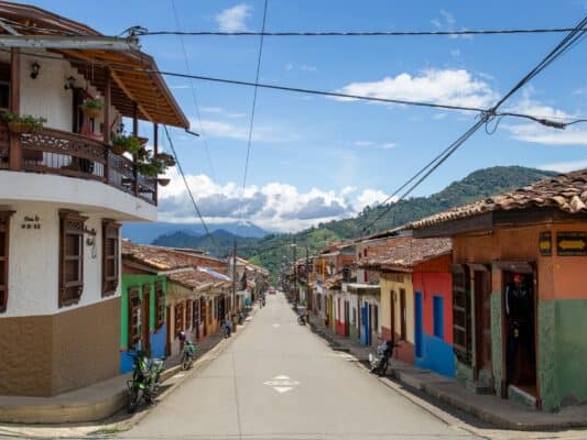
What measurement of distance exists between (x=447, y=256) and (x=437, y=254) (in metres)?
0.29

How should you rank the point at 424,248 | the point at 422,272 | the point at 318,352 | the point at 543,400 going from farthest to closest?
the point at 318,352 > the point at 424,248 > the point at 422,272 > the point at 543,400

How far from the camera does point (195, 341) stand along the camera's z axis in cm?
3400

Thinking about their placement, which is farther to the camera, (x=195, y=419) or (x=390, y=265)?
(x=390, y=265)

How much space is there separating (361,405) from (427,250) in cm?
842

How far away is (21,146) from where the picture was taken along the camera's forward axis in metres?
10.7

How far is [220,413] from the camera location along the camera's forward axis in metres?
12.1

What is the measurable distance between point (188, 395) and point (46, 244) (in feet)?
16.8

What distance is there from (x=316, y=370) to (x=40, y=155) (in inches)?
436

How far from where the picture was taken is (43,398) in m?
11.4

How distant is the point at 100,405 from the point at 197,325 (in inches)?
908

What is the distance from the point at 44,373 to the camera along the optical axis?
37.7ft

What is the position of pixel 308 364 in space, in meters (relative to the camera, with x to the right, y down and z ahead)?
(0.51, 4.76, 21.63)

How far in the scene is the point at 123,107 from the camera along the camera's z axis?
17.0 meters

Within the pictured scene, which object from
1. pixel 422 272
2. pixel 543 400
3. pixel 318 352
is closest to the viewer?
pixel 543 400

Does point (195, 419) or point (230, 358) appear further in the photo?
point (230, 358)

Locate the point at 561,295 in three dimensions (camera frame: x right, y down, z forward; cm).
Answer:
(399, 112, 986)

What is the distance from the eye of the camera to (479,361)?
13573 mm

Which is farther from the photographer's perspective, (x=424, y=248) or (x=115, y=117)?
(x=424, y=248)

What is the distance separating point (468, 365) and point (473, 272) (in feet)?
6.79

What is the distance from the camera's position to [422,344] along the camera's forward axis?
19.5 metres

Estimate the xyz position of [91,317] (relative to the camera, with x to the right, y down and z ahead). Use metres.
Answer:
(-4.36, 2.11, 14.18)

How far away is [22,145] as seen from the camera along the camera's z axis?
1076 cm
